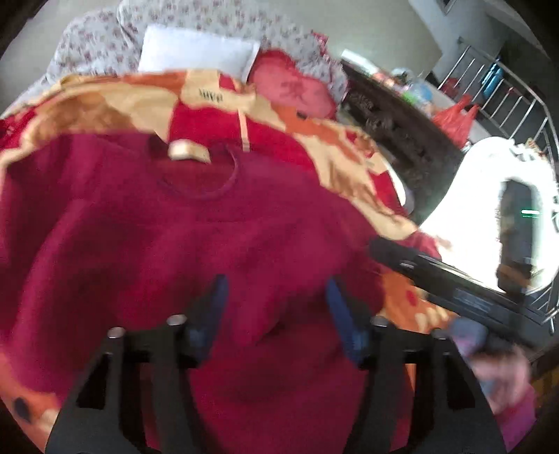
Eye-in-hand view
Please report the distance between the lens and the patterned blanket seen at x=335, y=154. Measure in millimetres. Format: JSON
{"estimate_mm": 478}
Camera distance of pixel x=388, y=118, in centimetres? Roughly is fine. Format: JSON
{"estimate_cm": 93}
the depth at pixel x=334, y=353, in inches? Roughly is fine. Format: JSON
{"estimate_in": 6}
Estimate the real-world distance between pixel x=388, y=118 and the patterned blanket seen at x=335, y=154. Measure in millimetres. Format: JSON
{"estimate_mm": 765}
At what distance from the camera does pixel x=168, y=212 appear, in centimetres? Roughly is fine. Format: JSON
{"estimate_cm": 16}
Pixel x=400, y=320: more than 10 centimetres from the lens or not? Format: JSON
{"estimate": true}
